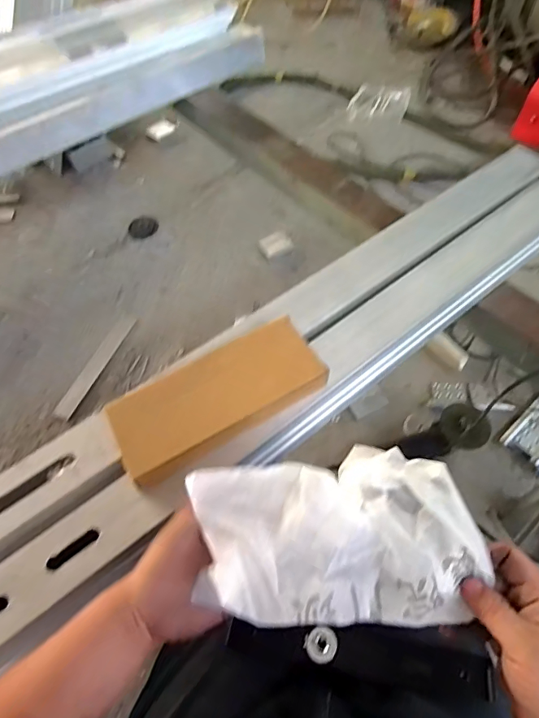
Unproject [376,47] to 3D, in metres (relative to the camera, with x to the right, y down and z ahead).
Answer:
(0.526, -1.524, 2.134)

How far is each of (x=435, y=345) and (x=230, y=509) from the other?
0.878m

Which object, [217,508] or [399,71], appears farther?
[399,71]

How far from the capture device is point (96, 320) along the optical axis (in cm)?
134.4

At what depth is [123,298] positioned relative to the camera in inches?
54.62

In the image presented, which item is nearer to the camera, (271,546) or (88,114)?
(271,546)

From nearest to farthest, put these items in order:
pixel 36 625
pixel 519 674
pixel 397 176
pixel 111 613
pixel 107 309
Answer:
pixel 519 674 → pixel 111 613 → pixel 36 625 → pixel 107 309 → pixel 397 176

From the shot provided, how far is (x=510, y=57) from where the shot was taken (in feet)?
5.691

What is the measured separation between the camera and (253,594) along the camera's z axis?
350 millimetres

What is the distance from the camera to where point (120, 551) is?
1.623 feet

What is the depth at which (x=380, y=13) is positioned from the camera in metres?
2.243

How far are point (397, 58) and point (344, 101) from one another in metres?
0.494

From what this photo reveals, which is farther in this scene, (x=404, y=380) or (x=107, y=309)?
(x=107, y=309)

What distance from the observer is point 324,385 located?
556 millimetres

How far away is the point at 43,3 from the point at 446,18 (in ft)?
5.867

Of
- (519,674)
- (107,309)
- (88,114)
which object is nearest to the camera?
(519,674)

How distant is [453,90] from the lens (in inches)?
70.99

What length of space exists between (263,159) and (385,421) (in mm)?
693

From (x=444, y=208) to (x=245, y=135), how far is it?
57.2 cm

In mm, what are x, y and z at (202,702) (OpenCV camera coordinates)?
(-59, 308, 424)

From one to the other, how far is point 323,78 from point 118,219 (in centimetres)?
117.0

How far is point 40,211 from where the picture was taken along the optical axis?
158.9cm

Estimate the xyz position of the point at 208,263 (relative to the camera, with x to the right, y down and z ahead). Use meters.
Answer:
(-0.192, -0.307, 1.457)
